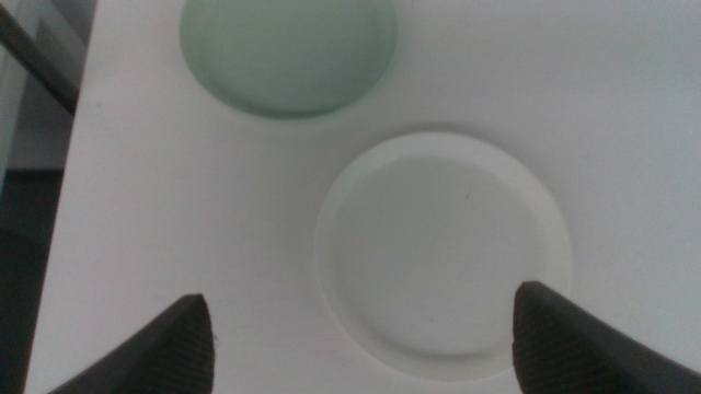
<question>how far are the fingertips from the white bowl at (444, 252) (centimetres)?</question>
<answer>27.5</answer>
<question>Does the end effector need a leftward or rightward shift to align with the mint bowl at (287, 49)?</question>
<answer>left</answer>
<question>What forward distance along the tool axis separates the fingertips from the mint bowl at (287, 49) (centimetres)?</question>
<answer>36.4</answer>
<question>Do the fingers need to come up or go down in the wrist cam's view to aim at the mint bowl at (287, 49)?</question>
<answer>up</answer>
